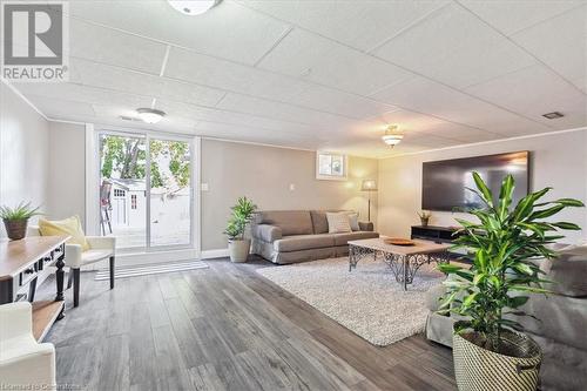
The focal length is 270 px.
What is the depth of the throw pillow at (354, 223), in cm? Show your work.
Opposite edges: (352, 213), (355, 231)
True size ≈ 40.7 cm
Size in pixels = √((355 − 352)² + (231 − 213)²) = 18 px
Distance = focal length × true size / size in pixels = 270 × 40.7 / 18 = 610.5 cm
